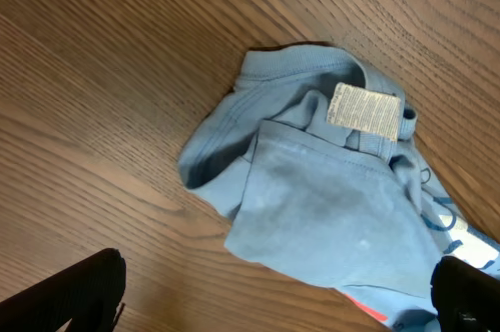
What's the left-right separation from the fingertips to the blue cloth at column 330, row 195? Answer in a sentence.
The lateral shift required before the jaws line up with the blue cloth at column 330, row 195 is 3.4 cm right.
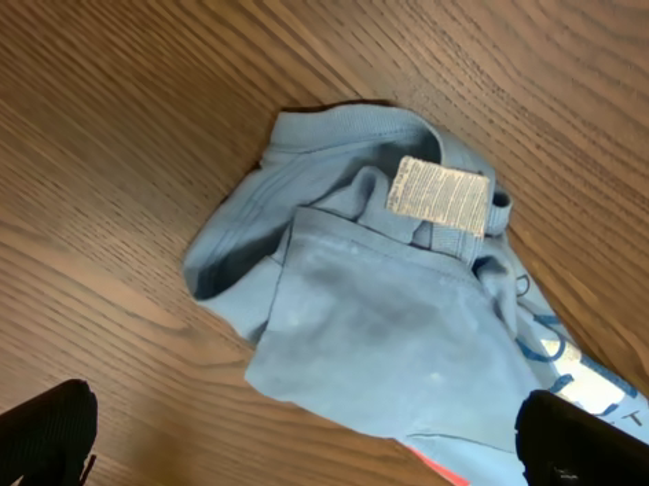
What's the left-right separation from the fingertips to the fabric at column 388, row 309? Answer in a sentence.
The lateral shift required before the jaws line up with the fabric at column 388, row 309 is 3.9 cm right.
